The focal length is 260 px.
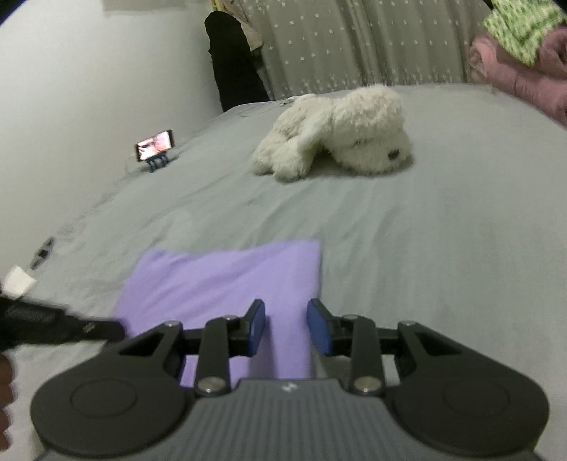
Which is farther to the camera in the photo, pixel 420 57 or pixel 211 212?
pixel 420 57

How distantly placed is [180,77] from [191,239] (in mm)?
2035

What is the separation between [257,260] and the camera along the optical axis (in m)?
0.227

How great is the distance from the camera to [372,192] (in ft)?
0.972

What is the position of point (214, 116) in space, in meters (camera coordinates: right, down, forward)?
(-0.666, -1.133, 2.078)

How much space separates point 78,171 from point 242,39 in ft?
5.611

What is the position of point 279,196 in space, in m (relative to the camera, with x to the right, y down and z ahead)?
(-0.013, -0.062, 0.343)

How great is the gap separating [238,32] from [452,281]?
2486 mm

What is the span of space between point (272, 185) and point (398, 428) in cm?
36.6

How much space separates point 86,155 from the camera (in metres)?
1.112

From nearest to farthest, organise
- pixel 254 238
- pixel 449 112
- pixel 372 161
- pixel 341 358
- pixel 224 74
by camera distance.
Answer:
pixel 341 358
pixel 254 238
pixel 372 161
pixel 449 112
pixel 224 74

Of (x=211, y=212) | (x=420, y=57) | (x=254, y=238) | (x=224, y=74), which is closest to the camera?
(x=254, y=238)

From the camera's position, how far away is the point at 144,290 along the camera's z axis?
22.0 cm

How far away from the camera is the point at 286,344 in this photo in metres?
0.141

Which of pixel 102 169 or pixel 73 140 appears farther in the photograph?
pixel 102 169

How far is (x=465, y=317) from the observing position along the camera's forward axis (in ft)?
0.473

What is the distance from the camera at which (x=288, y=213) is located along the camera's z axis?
304mm

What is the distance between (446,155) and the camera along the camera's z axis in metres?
0.330

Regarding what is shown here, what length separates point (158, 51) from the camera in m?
1.425

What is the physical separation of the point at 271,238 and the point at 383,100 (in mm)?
228

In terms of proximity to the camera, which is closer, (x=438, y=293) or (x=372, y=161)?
(x=438, y=293)

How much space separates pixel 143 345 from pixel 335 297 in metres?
0.146

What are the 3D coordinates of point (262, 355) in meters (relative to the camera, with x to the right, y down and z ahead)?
(-0.015, 0.063, 0.138)
